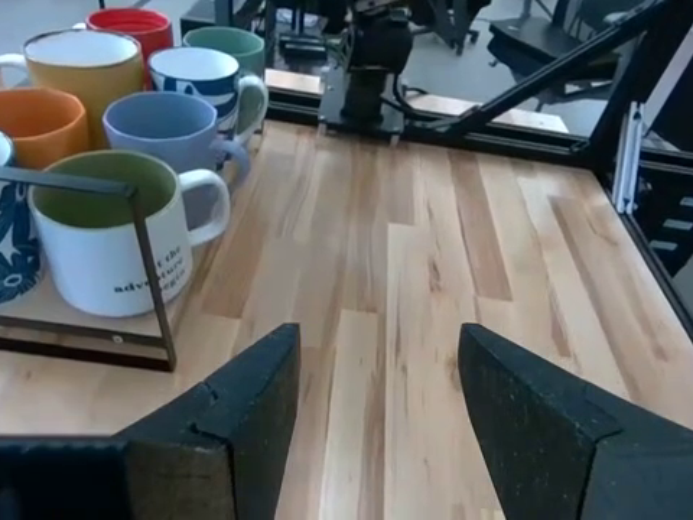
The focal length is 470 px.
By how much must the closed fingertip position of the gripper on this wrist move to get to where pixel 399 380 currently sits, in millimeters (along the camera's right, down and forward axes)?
(35, 81, 283)

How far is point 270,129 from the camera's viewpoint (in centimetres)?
67.6

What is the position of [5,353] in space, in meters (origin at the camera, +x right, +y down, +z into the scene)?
(-0.267, 0.073, 0.360)

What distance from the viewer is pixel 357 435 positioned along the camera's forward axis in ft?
1.16

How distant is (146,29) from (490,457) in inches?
22.74

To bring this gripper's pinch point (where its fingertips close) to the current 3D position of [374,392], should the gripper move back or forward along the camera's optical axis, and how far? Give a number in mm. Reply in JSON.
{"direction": "forward", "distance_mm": 273}

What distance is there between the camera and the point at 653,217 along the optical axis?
0.75m

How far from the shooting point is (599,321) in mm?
477

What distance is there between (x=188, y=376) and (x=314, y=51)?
2630mm

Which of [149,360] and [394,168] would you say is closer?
[149,360]

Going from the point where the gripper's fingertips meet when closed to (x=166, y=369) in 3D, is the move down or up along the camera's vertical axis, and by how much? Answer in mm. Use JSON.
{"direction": "down", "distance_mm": 66}

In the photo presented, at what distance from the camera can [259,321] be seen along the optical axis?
0.42 m

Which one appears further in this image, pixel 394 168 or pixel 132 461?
pixel 394 168

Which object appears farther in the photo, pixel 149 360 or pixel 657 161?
pixel 657 161

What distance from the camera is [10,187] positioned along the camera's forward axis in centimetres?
29.5

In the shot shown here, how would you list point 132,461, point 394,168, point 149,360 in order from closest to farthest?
point 132,461
point 149,360
point 394,168

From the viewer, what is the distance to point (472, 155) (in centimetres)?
69.8

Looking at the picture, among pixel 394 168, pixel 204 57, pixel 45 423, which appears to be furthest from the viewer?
pixel 394 168

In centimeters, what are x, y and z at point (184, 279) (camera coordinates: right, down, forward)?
(-12.4, 1.5, 35.7)

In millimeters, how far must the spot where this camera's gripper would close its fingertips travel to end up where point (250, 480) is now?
50

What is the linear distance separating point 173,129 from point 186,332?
0.18 m

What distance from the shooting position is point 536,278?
0.51 m

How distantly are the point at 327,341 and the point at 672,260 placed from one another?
705 mm

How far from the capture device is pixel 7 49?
8.775 ft

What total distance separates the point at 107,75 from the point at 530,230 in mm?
482

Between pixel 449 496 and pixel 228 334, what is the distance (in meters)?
0.22

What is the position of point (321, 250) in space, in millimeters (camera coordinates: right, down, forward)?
(-27, -10, 499)
